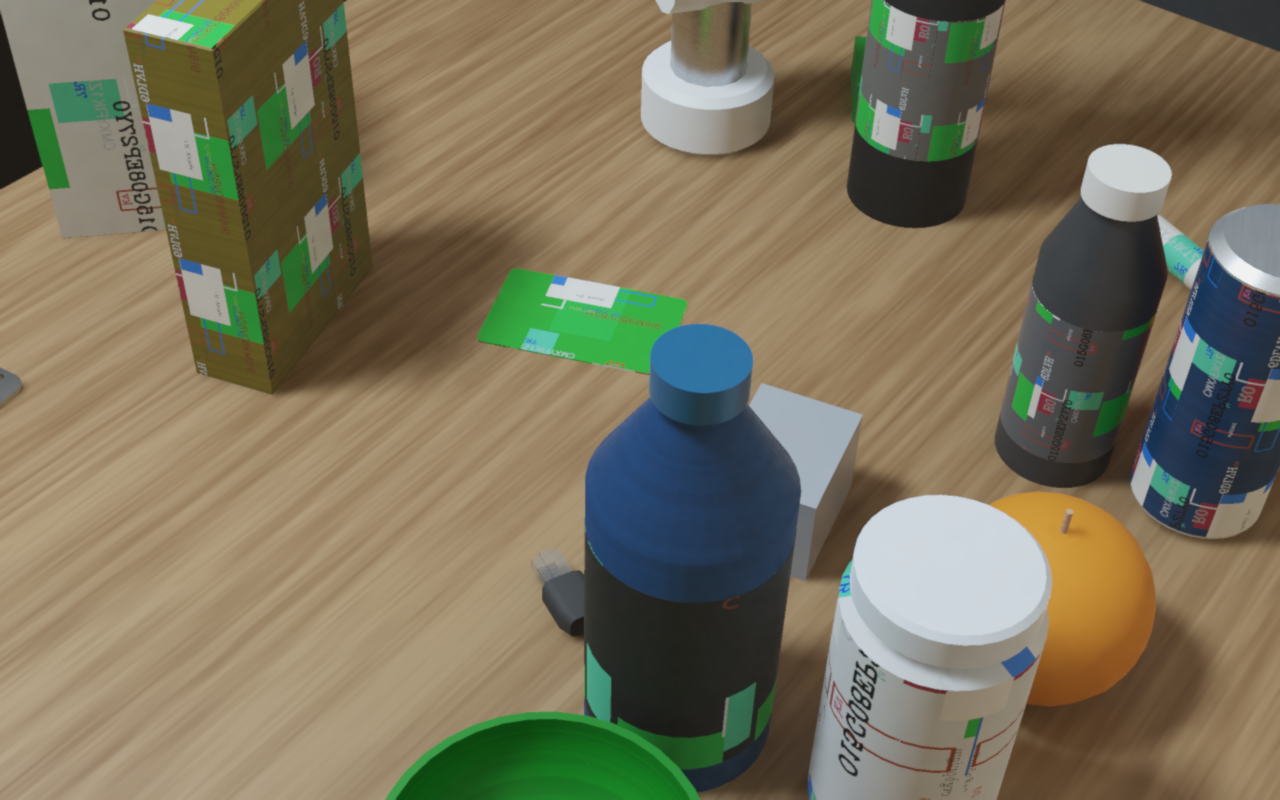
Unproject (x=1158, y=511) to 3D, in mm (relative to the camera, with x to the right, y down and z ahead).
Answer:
(209, 45, 669)

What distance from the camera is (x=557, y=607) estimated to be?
2.039ft

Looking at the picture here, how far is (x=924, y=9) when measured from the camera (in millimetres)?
734

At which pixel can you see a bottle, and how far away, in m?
(690, 561), 0.494 m

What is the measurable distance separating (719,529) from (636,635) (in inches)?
2.12

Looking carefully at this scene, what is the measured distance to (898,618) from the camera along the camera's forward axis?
477 millimetres

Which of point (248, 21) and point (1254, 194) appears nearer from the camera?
point (248, 21)

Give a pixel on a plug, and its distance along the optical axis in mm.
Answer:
(561, 590), 625 mm

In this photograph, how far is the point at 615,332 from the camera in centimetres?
75.2

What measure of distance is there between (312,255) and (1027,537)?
0.354 m

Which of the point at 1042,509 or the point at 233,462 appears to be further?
the point at 233,462

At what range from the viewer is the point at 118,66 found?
73.5 centimetres

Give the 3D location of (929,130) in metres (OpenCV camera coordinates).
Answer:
(0.135, -0.126, 0.775)

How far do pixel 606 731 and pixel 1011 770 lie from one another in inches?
5.92

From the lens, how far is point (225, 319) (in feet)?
2.280

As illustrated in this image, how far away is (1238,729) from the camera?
60.4 cm

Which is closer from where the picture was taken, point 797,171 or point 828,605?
point 828,605

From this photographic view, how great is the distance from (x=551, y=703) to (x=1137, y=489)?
0.844 feet

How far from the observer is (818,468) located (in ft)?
2.086
